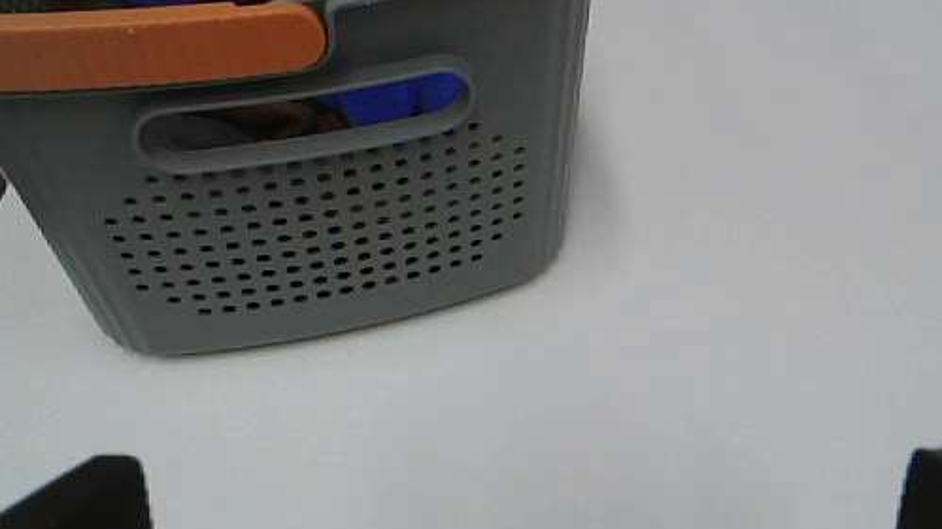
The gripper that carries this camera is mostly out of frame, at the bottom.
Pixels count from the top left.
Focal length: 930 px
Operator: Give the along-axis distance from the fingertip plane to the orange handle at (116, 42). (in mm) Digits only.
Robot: 197
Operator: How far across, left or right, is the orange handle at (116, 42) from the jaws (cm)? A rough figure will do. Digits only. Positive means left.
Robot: 12
